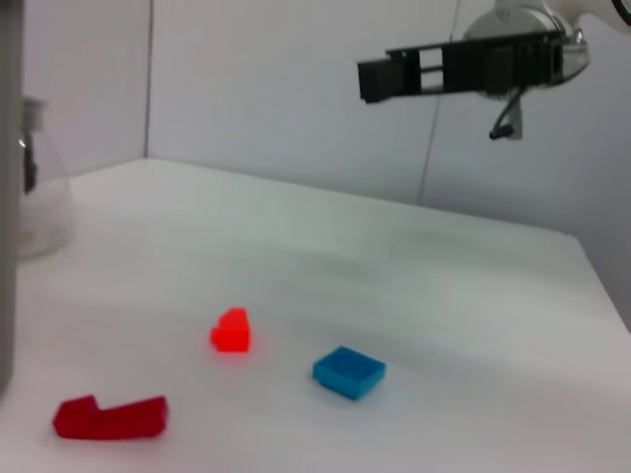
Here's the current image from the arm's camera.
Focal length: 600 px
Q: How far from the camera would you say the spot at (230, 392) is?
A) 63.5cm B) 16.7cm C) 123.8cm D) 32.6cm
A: D)
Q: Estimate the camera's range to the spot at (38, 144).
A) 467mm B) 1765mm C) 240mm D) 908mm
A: A)
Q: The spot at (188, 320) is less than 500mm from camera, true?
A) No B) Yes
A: B)
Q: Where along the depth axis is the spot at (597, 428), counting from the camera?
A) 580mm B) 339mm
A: B)
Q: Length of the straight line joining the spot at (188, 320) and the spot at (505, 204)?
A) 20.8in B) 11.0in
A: A)
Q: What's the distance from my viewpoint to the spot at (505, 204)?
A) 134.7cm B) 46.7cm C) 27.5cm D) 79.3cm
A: D)
